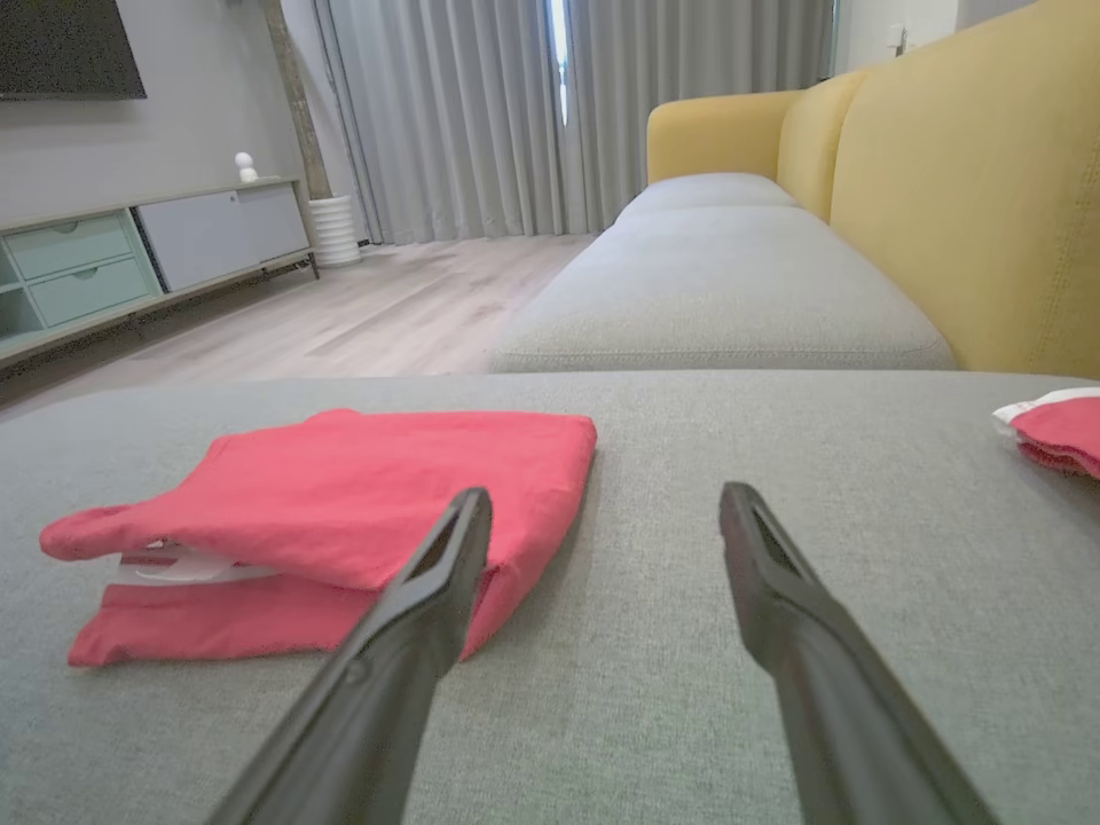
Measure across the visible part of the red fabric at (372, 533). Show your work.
Physical span ≈ 21.9 cm
Edges: (40, 542), (567, 529)
Span in the image = sqrt((567 - 40)^2 + (542 - 529)^2) = 527 px
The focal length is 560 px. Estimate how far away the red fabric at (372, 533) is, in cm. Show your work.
Distance = focal length * physical span / span in the image = 560 * 21.9 / 527 = 23.3 cm
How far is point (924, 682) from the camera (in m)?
0.194
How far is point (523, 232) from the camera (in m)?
3.706
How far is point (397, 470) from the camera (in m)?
0.256
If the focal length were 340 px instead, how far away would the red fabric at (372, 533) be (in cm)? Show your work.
Distance = focal length * physical span / span in the image = 340 * 21.9 / 527 = 14.1 cm
